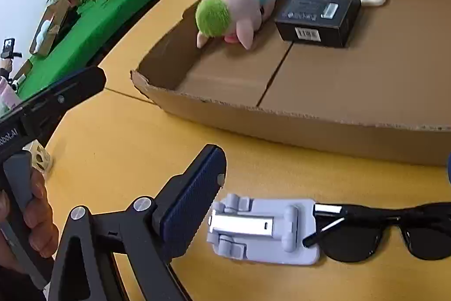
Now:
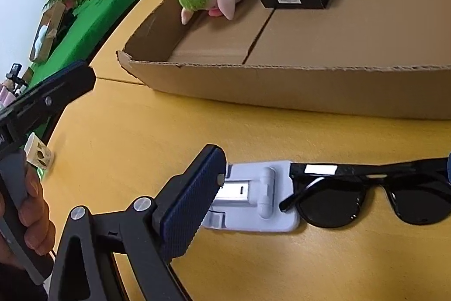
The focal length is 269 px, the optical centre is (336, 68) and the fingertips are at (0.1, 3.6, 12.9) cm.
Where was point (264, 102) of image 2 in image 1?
[286, 140]
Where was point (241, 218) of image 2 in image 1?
[264, 250]
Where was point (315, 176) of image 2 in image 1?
[336, 216]
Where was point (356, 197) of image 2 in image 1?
[375, 236]
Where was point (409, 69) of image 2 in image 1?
[434, 130]
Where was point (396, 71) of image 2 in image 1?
[423, 131]
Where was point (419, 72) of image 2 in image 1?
[443, 132]
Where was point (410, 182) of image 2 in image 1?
[423, 221]
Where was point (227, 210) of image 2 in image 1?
[248, 242]
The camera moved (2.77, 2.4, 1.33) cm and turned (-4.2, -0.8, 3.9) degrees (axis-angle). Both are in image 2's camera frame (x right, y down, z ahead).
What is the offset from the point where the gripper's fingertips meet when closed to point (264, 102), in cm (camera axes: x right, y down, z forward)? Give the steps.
Match in image 1: (286, 140)
Lens distortion: small
Without the rotation = (286, 140) rotated by (4.2, 0.8, -3.9) degrees = (295, 122)
Shift in x = 295 − 264 = 31 px
Pixels from centre = 295 − 336 = -41 px
Depth = (focal length × move right − pixels from centre × move ahead) ÷ shift = (269 × 2.77 − (-41) × 1.33) ÷ 31 = (745.13 − (-54.53)) ÷ 31 = 799.66 ÷ 31 = 25.8 cm
Right of the camera ≈ -7.1 cm
Down from the camera ≈ 3.3 cm
From the fingertips = (right, down, depth) − fingertips = (-7.1, 3.3, 25.8) − (0.1, 3.6, 12.9) = (-7.2, -0.3, 12.9) cm
Would the fingertips close on that exact spot? no
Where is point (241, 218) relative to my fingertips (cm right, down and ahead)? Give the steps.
Match in image 1: (264, 250)
Lens distortion: too large to triangulate
Depth by eye ≈ 18.7 cm
Right of the camera ≈ -7.8 cm
Down from the camera ≈ 12.3 cm
From the fingertips = (right, down, depth) − fingertips = (-7.8, 12.3, 18.7) − (0.1, 3.6, 12.9) = (-7.9, 8.7, 5.8) cm
Would the fingertips close on that exact spot? no
